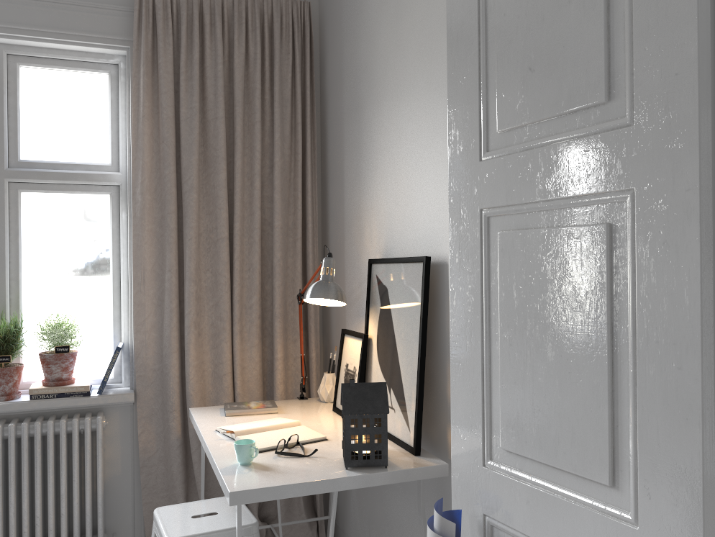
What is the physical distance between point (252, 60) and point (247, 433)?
5.70 feet

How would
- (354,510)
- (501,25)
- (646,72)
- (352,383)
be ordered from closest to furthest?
1. (646,72)
2. (501,25)
3. (352,383)
4. (354,510)

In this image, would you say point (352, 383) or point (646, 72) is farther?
point (352, 383)

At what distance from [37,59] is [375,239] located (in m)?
1.73

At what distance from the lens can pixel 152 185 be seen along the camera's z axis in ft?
9.26

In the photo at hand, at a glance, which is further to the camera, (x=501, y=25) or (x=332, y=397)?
(x=332, y=397)

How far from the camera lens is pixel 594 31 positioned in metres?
1.21

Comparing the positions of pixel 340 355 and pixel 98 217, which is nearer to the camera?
pixel 340 355

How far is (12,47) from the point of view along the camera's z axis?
2779 mm

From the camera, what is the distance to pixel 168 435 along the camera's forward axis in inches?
110

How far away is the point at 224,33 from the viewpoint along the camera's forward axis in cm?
294

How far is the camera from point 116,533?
285 centimetres

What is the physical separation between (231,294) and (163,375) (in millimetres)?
468

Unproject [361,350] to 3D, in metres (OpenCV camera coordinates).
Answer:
(0.01, 0.30, 2.38)

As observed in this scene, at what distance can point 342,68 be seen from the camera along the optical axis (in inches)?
113

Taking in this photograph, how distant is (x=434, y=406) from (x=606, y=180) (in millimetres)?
1068

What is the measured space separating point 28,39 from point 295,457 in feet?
6.98

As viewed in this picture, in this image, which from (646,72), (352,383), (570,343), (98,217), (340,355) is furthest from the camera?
(98,217)

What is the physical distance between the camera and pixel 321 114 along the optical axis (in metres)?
3.16

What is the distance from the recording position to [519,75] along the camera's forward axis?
1383mm

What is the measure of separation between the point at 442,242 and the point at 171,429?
1564 mm

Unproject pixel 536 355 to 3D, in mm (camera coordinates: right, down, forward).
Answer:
(378, 185, 1348)

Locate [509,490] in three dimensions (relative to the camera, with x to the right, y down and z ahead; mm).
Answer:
(340, 495, 1422)
